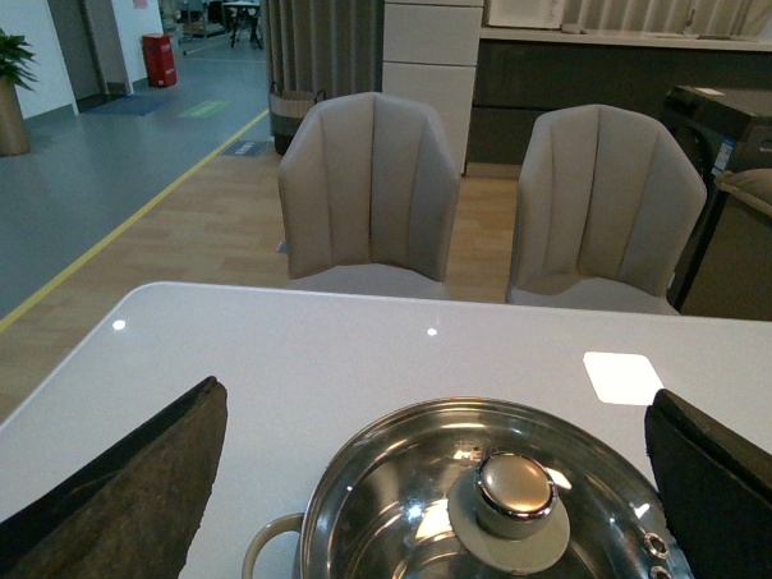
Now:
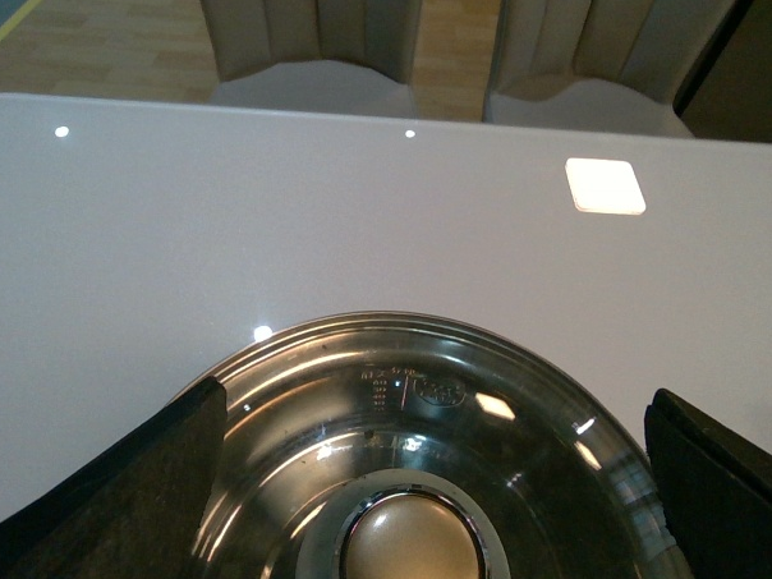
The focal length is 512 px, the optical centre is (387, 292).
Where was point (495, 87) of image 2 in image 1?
[514, 284]
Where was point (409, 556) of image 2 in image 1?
[511, 481]
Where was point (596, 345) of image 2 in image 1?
hidden
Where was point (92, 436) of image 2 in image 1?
[241, 511]
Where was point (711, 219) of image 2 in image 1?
[696, 372]
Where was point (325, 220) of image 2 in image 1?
[400, 369]
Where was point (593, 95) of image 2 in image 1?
[597, 290]
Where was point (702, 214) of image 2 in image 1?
[688, 368]
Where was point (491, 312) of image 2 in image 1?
hidden
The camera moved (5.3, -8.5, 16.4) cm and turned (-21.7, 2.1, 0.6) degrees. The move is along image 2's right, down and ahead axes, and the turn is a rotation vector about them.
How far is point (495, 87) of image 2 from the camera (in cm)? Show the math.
In image 1: (514, 284)
Lens distortion: small
Corrected for the turn = (514, 284) rotated by (21.7, -2.1, -0.6) degrees = (503, 79)
Parallax in x = 503 − 495 = 8 px, too small to triangulate
Estimated depth ≈ 117.0 cm
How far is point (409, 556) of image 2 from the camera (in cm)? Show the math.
In image 1: (511, 481)
Lens distortion: small
Corrected for the turn = (511, 481) rotated by (21.7, -2.1, -0.6) degrees = (485, 277)
Parallax in y = 277 − 556 = -279 px
Pixels from centre = 277 − 292 = -15 px
Depth = (focal length × move down − pixels from centre × move ahead) / parallax = (512 × (-8.5) − (-15) × 16.4) / (-279) = (-4352 − (-246)) / (-279) = -4106 / (-279) = 14.7 cm
